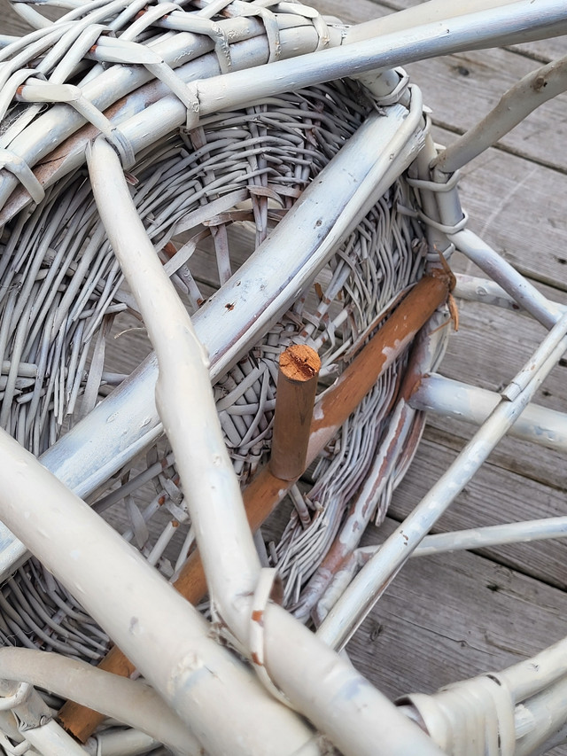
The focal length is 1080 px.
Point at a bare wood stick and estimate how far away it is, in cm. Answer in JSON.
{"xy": [317, 441], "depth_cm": 72.7}
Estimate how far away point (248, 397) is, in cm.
67.1
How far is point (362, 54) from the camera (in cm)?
58.4
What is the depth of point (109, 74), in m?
0.55
